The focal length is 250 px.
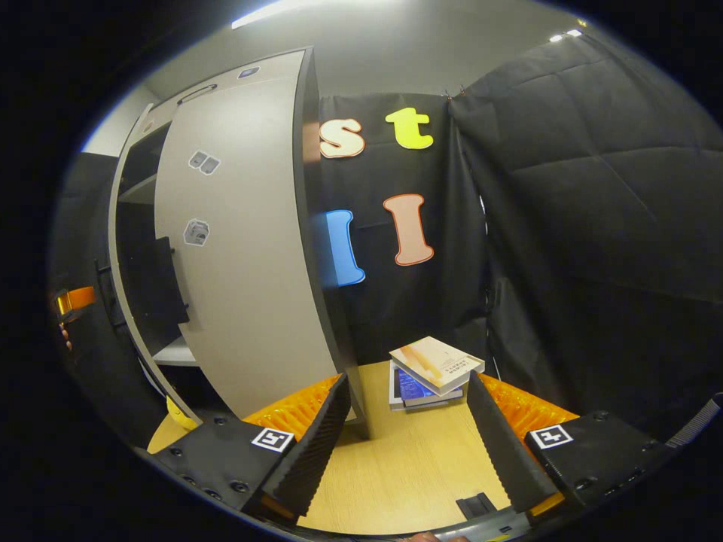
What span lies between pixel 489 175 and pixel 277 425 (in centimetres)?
100.1

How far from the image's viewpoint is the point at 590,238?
1.297ft

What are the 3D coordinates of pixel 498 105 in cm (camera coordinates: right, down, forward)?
(45.1, -70.7, 56.7)

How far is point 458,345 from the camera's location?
38.24 inches

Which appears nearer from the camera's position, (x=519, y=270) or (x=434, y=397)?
(x=434, y=397)

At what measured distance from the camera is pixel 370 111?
848mm

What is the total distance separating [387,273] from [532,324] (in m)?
0.622

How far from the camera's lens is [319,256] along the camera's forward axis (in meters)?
0.404

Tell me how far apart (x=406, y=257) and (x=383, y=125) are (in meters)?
0.663

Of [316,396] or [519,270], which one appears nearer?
[316,396]

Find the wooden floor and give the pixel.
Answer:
(406,466)

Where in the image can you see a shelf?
(176, 352)

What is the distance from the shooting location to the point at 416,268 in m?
0.930

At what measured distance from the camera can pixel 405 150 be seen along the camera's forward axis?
0.876 metres

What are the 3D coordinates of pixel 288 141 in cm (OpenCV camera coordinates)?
(-12.9, -23.2, 32.3)

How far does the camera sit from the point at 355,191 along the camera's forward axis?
85.0cm

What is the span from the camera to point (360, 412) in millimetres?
422

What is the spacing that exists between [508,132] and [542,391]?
115.1cm

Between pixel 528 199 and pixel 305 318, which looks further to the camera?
pixel 528 199
